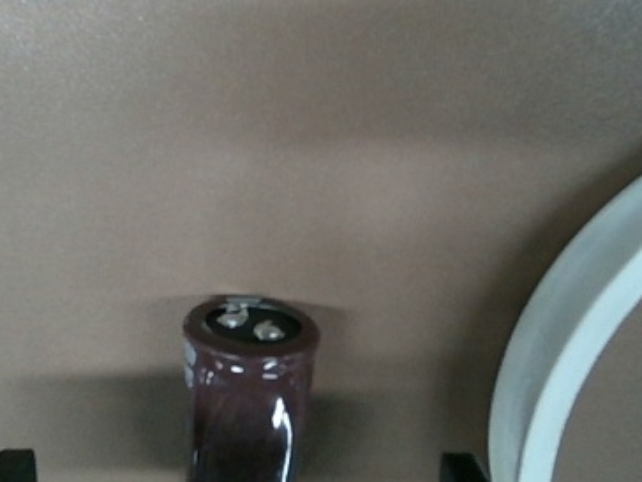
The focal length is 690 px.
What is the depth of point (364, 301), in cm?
16.3
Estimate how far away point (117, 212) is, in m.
0.16
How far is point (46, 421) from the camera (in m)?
0.17
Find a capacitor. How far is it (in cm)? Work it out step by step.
Pixel: (246, 444)
Edges: (191, 441), (300, 447)
Span in the image = √((300 - 191)² + (447 - 441)²) = 109 px
Physical span ≈ 2.4 cm
Depth = focal length · physical span / span in the image = 690 · 2.4 / 109 = 15.2 cm
